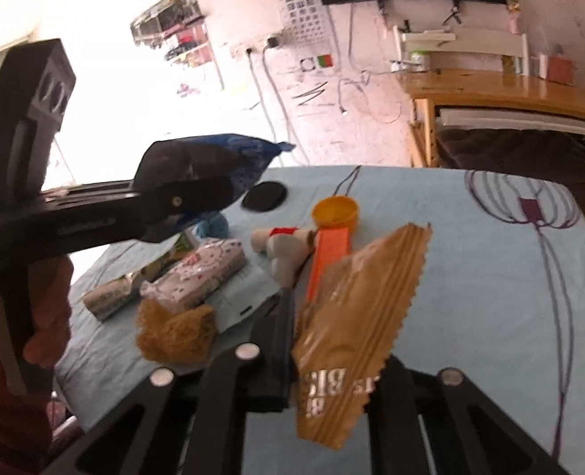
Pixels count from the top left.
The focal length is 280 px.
Prompt: So which is further, the spot at pixel column 140, row 148 or the spot at pixel column 166, row 38?
Response: The spot at pixel column 140, row 148.

Prompt: Determine the additional camera distance of the spot at pixel column 73, row 293 over the spot at pixel column 181, row 333.
Response: Roughly 4.9 inches.

Prompt: what depth is the spot at pixel column 277, row 34 at
Response: Roughly 46.4 inches.

